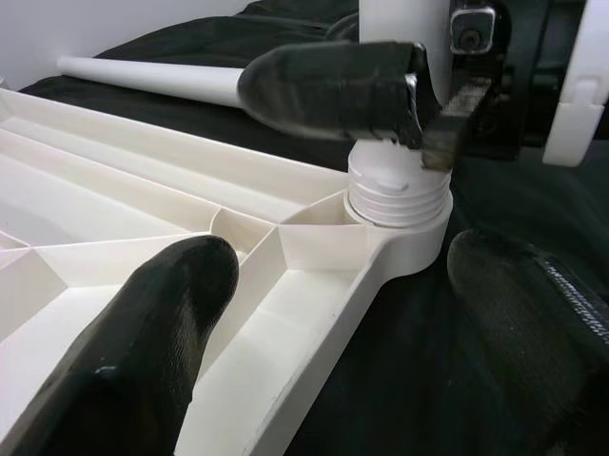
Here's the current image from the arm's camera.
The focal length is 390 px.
By what amount is pixel 283,329 deeper than pixel 173,321 (millimeters)?

103

Need depth of pixel 562,272 from the camera. (in millimeters)

69

Guess how far pixel 293,378 is from the lens. (in millimeters)

129

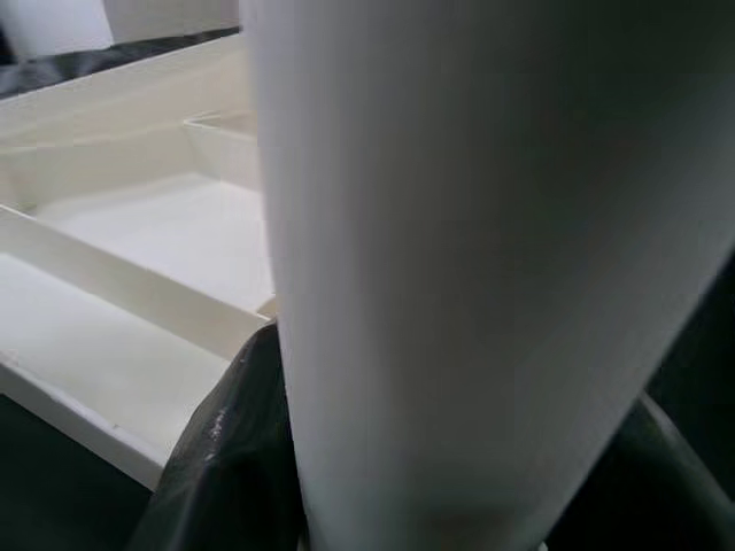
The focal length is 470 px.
Need depth of pixel 469,30 from the camera. (in millimeters)

36

Guess how far pixel 252,343 is from the lens. (in millimeters)

69

